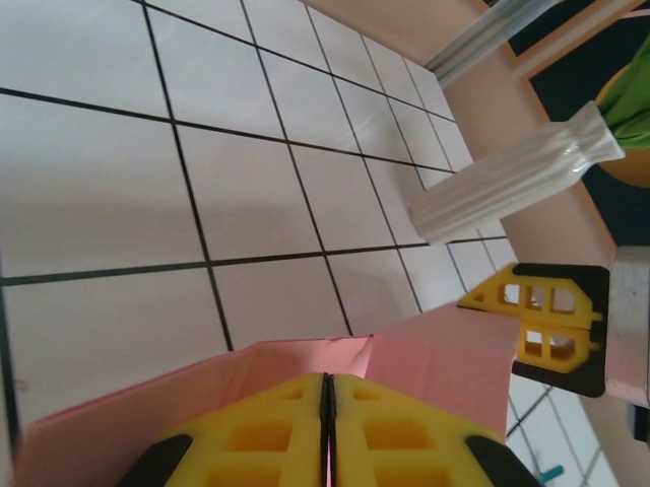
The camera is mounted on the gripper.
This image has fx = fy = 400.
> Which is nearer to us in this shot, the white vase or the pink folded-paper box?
the pink folded-paper box
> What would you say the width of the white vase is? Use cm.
around 5.3 centimeters
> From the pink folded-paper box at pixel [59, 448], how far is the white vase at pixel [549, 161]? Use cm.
around 36.6 centimeters
